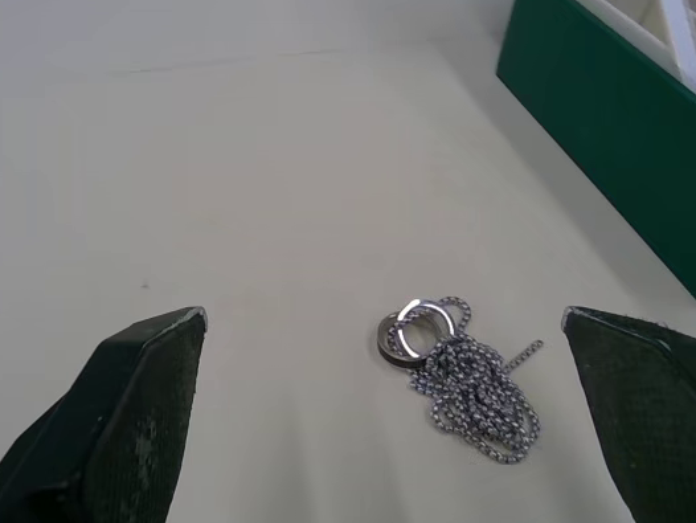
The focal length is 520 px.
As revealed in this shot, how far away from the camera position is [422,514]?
5.55 inches

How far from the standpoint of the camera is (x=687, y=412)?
6.7 cm

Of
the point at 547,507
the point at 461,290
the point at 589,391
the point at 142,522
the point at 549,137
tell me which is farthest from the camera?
the point at 549,137

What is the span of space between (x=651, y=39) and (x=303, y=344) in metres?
0.174

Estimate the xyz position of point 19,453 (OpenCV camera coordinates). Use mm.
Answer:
(-37, 22, 57)

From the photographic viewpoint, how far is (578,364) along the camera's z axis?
9.5cm

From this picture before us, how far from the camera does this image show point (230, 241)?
0.207m

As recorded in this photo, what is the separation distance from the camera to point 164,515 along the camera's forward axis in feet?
0.243

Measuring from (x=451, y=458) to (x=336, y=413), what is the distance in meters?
0.037

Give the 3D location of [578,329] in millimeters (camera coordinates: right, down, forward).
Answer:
(42, 12, 95)

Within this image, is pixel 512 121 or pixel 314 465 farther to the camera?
pixel 512 121

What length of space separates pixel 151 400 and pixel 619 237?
200mm

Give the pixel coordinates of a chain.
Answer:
[467,376]

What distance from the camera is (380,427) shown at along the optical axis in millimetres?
158

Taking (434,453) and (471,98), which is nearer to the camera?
(434,453)

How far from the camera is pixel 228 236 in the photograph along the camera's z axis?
0.209 m

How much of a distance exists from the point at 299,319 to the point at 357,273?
30 millimetres

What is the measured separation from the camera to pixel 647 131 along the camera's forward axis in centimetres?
20.2
